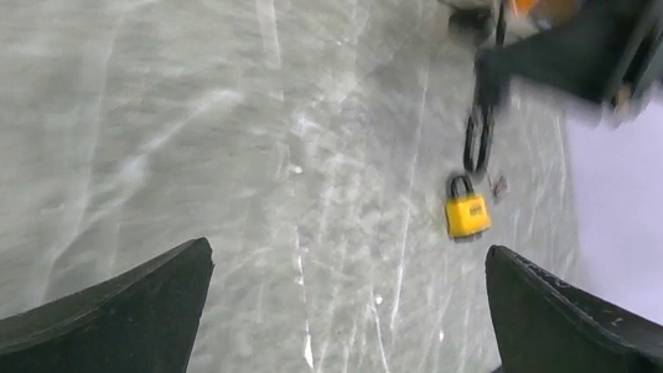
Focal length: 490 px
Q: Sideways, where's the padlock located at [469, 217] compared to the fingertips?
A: 11 cm to the right
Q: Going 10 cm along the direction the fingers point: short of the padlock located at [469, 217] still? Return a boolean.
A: true
